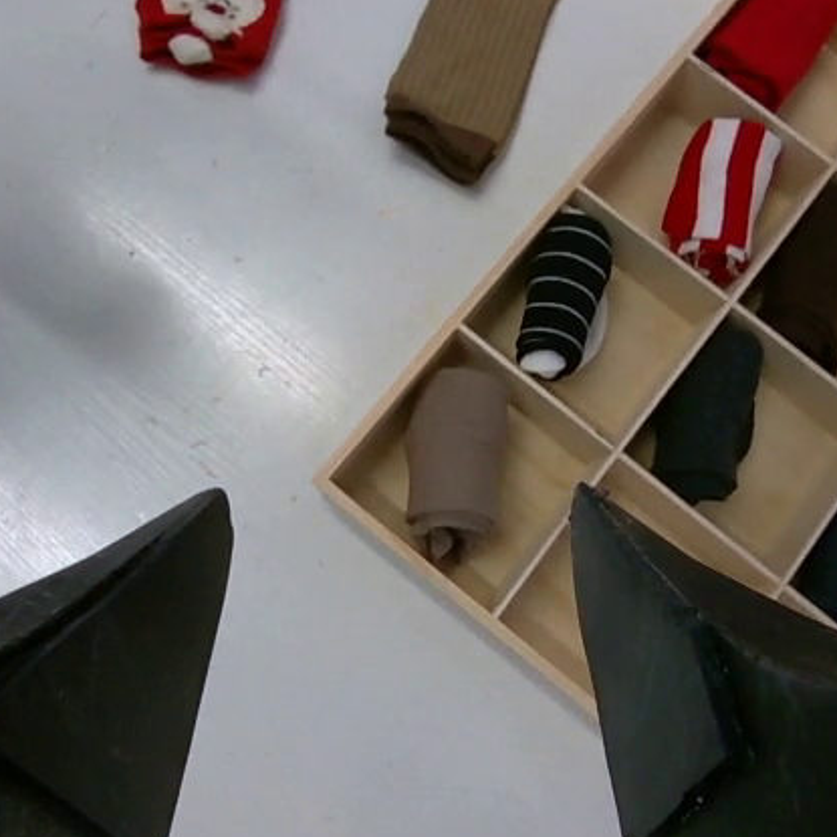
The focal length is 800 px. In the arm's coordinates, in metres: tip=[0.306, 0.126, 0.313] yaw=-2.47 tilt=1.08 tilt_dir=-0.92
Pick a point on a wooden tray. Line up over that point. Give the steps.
Wooden tray: pixel (430, 555)
Going straight down, the gripper lands at: (397, 549)
Offset right in the image ≈ 0.017 m
Offset up in the image ≈ -0.002 m
Image right, in the arm's axes = (cos(yaw), sin(yaw)) = (cos(-2.47), sin(-2.47)) = (-0.783, -0.622)
Image up, in the arm's axes = (-sin(yaw), cos(yaw)) = (0.622, -0.783)
Move = offset right × image right + offset up × image up = 0.017 × (-0.783, -0.622) + (-0.002) × (0.622, -0.783) = (-0.015, -0.009) m
New position = tip + move = (0.306, 0.126) + (-0.015, -0.009) = (0.291, 0.117) m
Distance to move = √((-0.015)² + (-0.009)²) = 0.017 m
Lined up already (within 0.02 m)? 0.017 < 0.02, so yes
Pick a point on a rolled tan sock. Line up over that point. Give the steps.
Rolled tan sock: pixel (458, 458)
Going straight down, the gripper lands at: (397, 549)
Offset right in the image ≈ 0.030 m
Offset up in the image ≈ 0.046 m
Image right, in the arm's axes = (cos(yaw), sin(yaw)) = (cos(-2.47), sin(-2.47)) = (-0.783, -0.622)
Image up, in the arm's axes = (-sin(yaw), cos(yaw)) = (0.622, -0.783)
Move = offset right × image right + offset up × image up = 0.030 × (-0.783, -0.622) + 0.046 × (0.622, -0.783) = (0.005, -0.055) m
New position = tip + move = (0.306, 0.126) + (0.005, -0.055) = (0.311, 0.071) m
Distance to move = √(0.005² + (-0.055)²) = 0.055 m
Lined up already (within 0.02 m)? 0.055 ≥ 0.02, so no
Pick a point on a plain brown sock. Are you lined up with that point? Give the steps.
Plain brown sock: pixel (483, 41)
Going straight down, the gripper lands at: (397, 549)
Offset right in the image ≈ 0.049 m
Offset up in the image ≈ 0.321 m
Image right, in the arm's axes = (cos(yaw), sin(yaw)) = (cos(-2.47), sin(-2.47)) = (-0.783, -0.622)
Image up, in the arm's axes = (-sin(yaw), cos(yaw)) = (0.622, -0.783)
Move = offset right × image right + offset up × image up = 0.049 × (-0.783, -0.622) + 0.321 × (0.622, -0.783) = (0.161, -0.282) m
New position = tip + move = (0.306, 0.126) + (0.161, -0.282) = (0.467, -0.156) m
Distance to move = √(0.161² + (-0.282)²) = 0.325 m
Lined up (within 0.02 m)? 0.325 ≥ 0.02, so no
